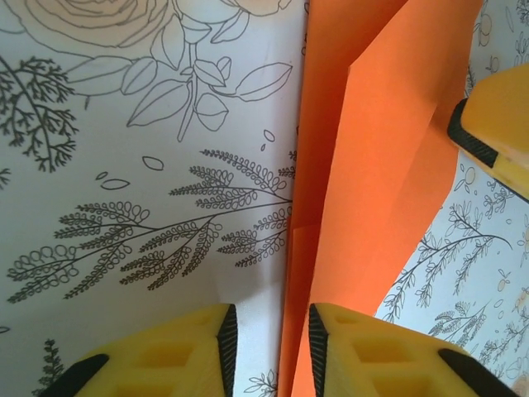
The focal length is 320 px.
In which lateral direction, left or right, does the paper at x=150, y=111 sit relative to the gripper?
A. right
B. left
B. left
If the hand keeps moving straight where it points, how far until the fingertips are level with the orange sheet at x=390, y=175?
A. 1 inch
B. 2 inches
B. 2 inches
Looking through the gripper camera, what's the vertical distance between the gripper's aim line and the paper at x=150, y=111?
A. down 2 inches
B. up 2 inches
B. up 2 inches
